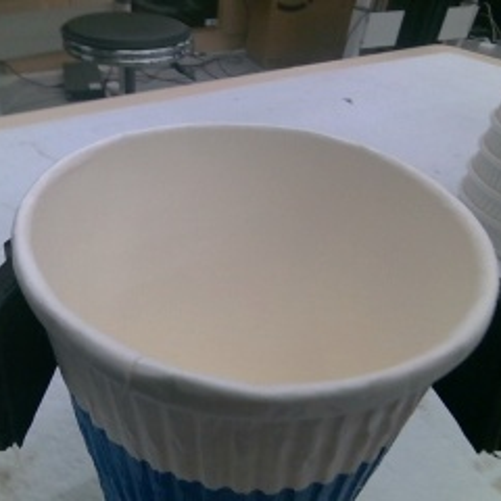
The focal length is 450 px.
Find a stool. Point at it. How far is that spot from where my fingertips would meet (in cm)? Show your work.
Where the fingertips would meet: pixel (228, 279), depth ~ 11.4 cm
Stool: pixel (132, 40), depth ~ 100.6 cm
Forward = object depth - fingertip depth = 100.6 - 11.4 = 89.2 cm
Right of the fingertips ~ -13.8 cm
Down from the fingertips ~ -47.4 cm
Straight-line distance = sqrt(forward**2 + right**2 + down**2) = sqrt(89.2**2 + (-13.8)**2 + (-47.4)**2) = 102.0 cm
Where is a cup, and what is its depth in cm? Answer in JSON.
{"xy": [230, 224], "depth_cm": 10.1}
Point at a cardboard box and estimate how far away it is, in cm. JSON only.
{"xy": [299, 28], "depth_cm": 246.9}
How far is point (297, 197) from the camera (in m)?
0.097
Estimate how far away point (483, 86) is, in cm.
46.9
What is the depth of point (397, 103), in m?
0.418
